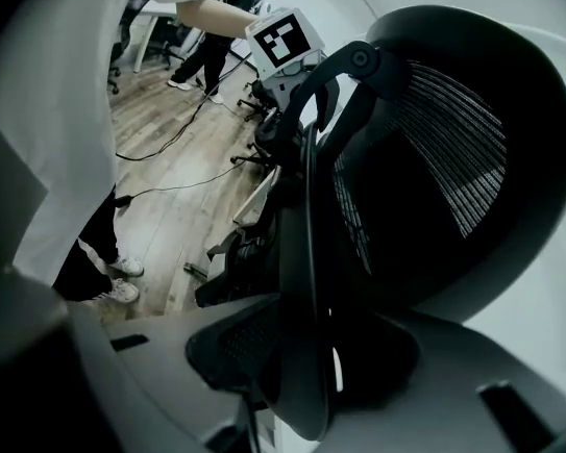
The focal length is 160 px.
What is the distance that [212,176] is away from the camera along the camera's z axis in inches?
48.27

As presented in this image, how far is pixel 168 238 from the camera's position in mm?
867

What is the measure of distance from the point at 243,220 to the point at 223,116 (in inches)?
53.47

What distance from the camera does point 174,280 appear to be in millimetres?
806

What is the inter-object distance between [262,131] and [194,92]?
1265 mm

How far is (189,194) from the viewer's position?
105.2cm

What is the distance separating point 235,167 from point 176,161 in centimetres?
52.2

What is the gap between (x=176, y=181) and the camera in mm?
1016

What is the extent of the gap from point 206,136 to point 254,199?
2.991 feet

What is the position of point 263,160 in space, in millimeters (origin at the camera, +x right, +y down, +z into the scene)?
(-206, -653, 1498)

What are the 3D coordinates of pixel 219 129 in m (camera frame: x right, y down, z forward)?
(-0.694, -1.015, 1.466)

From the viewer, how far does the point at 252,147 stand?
1.697 m

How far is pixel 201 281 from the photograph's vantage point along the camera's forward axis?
902 millimetres

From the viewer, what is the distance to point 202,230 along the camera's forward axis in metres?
1.028

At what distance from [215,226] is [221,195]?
0.921 feet

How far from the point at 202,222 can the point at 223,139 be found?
96.0cm

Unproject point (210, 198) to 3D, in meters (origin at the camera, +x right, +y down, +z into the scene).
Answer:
(-0.559, -0.210, 1.150)

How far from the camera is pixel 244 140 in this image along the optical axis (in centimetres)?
165.5
